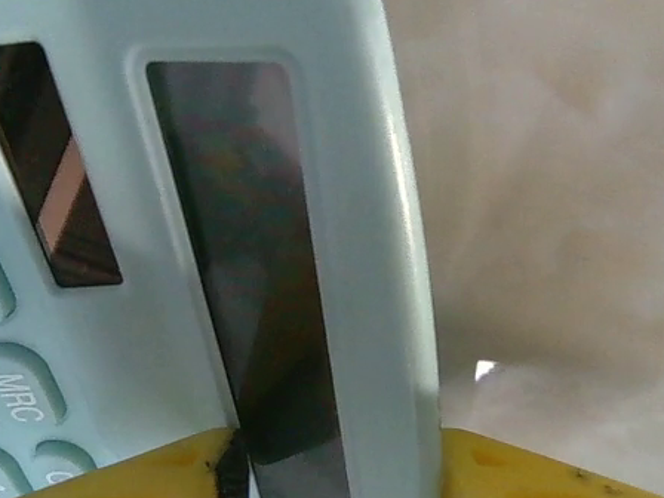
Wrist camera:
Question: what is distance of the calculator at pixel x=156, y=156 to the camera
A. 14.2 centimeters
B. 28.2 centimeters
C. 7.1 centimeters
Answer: C

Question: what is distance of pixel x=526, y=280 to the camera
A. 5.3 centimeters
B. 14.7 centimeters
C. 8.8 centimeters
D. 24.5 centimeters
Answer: C

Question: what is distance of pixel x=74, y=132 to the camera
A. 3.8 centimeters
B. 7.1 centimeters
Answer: B

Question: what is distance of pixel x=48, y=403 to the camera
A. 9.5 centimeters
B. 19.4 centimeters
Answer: A

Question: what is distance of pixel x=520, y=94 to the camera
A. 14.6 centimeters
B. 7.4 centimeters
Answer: B

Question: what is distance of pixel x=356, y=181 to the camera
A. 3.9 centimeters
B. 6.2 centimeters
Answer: B

